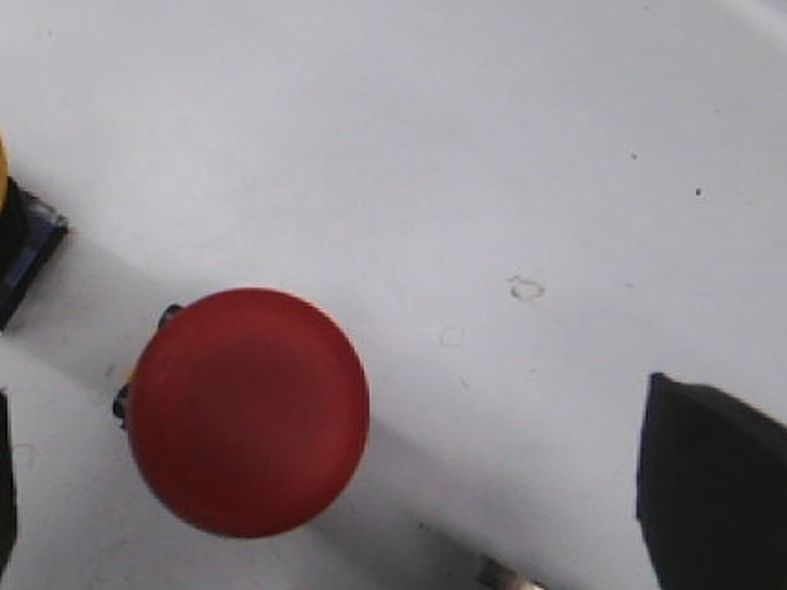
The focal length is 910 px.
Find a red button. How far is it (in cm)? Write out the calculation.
Pixel: (247, 401)
Opposite edges: (162, 500), (335, 326)
Apparent span = sqrt((335 - 162)^2 + (500 - 326)^2) = 245 px
Actual span ≈ 3.8 cm
Distance = focal length * actual span / apparent span = 910 * 3.8 / 245 = 14.1 cm
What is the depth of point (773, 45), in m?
0.26
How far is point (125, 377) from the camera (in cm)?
21.4
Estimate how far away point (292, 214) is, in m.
0.23
